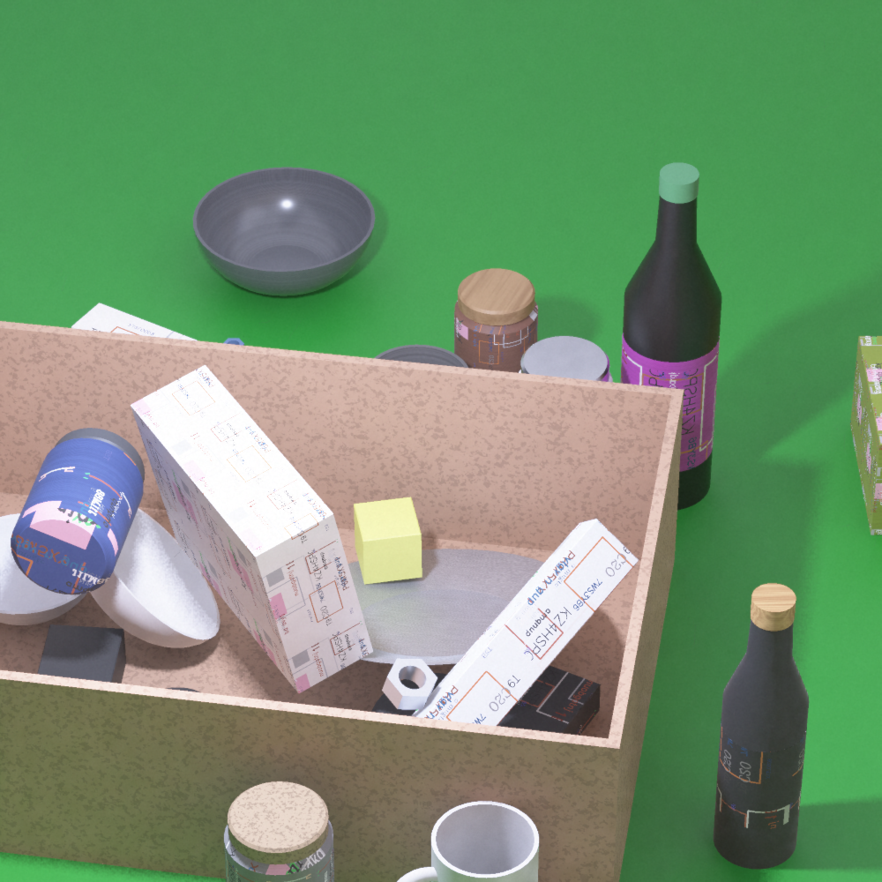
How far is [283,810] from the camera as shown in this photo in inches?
94.01

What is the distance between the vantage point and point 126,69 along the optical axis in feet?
10.99

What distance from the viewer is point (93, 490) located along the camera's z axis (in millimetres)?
2555

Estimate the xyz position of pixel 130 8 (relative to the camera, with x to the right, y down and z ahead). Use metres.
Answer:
(-0.302, -0.420, 3.436)

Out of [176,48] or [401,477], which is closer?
[401,477]

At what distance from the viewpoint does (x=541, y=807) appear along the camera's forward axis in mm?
2422

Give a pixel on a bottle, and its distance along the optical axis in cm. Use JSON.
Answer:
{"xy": [677, 325], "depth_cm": 272.2}

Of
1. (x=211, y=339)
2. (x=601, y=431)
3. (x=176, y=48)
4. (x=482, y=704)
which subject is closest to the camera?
(x=482, y=704)

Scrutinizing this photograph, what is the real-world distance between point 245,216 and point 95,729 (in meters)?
0.79

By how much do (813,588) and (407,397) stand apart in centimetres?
35.3

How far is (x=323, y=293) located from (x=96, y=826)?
70.7 centimetres

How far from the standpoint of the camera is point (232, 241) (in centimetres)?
310.8

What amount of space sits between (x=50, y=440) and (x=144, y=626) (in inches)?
9.42

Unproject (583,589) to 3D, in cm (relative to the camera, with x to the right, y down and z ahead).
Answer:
(10.2, 10.6, 253.1)

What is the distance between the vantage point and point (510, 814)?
2.42 metres

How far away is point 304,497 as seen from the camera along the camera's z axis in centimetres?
248.2

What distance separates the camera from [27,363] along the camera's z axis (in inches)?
108.78

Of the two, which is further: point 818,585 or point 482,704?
point 818,585
